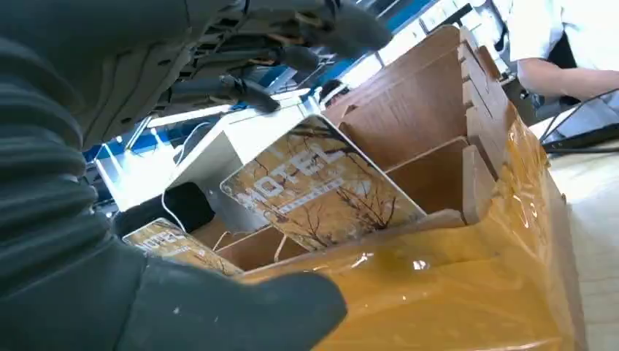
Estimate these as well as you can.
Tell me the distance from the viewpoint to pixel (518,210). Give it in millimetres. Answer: Roughly 97 millimetres.
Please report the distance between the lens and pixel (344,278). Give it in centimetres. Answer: Roughly 11.3 centimetres.
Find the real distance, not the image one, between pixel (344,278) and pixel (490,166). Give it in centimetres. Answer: Roughly 6.2 centimetres.
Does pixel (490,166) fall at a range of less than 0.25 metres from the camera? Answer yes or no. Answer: Yes.
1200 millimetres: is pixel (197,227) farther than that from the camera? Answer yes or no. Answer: No.
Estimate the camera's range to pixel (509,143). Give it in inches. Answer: Roughly 5.3 inches.
